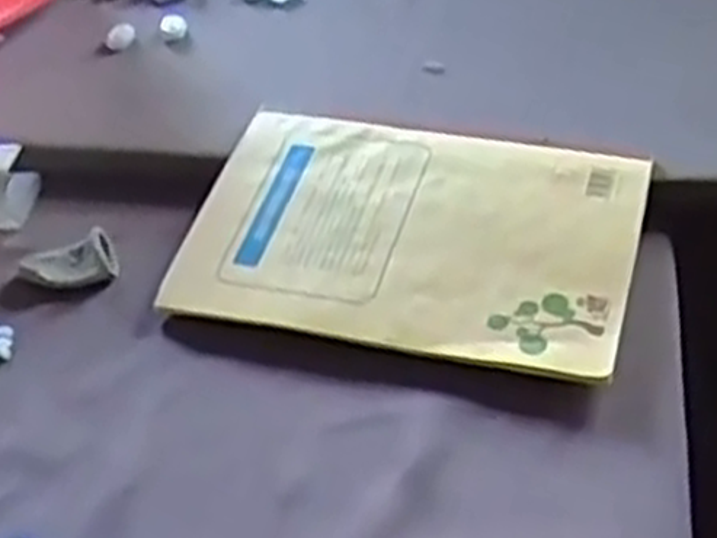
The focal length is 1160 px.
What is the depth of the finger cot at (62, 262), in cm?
56.0
